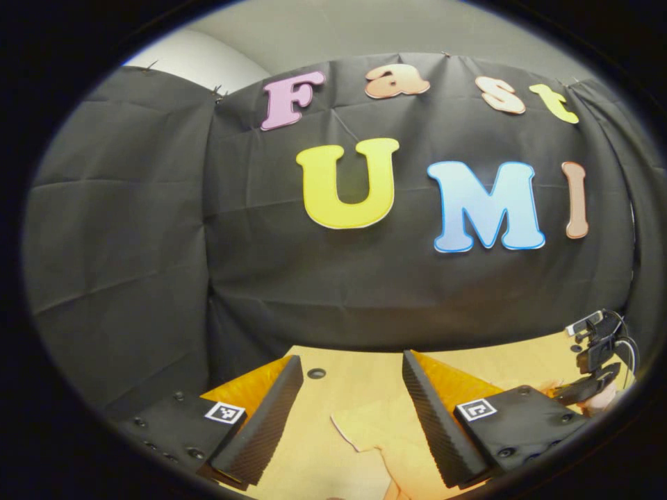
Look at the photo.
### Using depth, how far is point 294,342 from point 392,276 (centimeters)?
48.6 centimeters

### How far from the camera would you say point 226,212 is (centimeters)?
96.5 centimeters

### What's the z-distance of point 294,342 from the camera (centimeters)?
80.7 centimeters

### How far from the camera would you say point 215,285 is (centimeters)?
94.5 centimeters

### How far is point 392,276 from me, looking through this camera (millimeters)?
703 millimeters

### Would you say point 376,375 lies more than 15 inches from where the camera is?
yes

